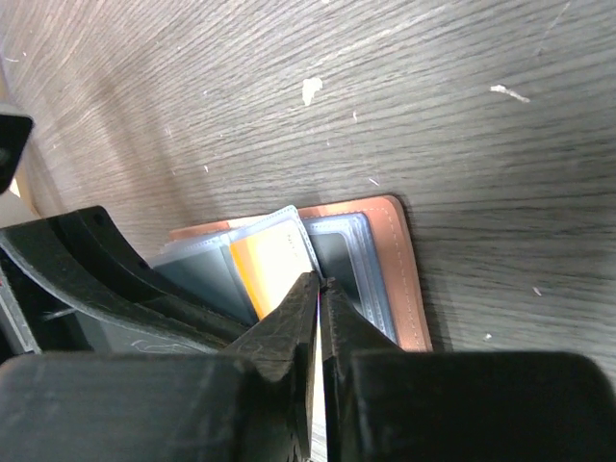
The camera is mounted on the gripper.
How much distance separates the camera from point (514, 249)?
~10.7 centimeters
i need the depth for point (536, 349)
~11.2 centimeters
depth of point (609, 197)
~8.7 centimeters
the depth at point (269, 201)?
~17.5 centimeters
